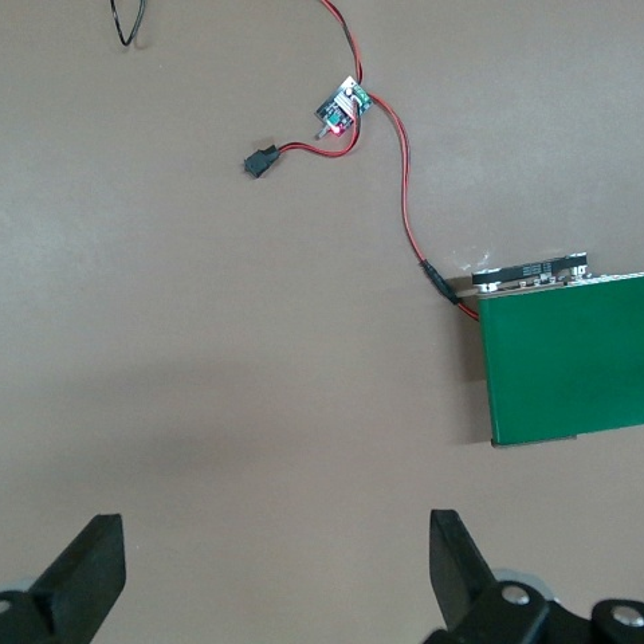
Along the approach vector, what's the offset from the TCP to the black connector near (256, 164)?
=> 15.5 inches forward.
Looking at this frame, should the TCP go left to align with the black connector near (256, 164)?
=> Yep.
